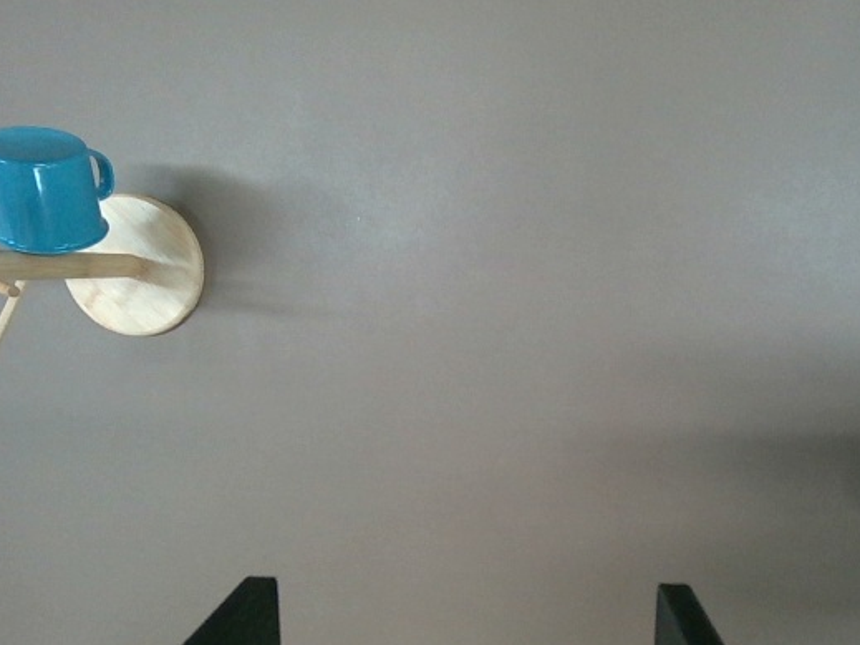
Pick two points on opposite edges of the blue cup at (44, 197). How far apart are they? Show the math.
Physical span ≈ 8.9 cm
Edge pixels: (44, 128), (44, 252)
Span in pixels = 252 - 128 = 124 px
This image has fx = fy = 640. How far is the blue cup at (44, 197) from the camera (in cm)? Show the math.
Depth = focal length * physical span / span in pixels = 640 * 8.9 / 124 = 45.9 cm
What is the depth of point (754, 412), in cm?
61.5
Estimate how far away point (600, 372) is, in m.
0.61
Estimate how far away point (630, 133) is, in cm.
57.4
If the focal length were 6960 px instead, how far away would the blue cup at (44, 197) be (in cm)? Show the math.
Depth = focal length * physical span / span in pixels = 6960 * 8.9 / 124 = 499.5 cm
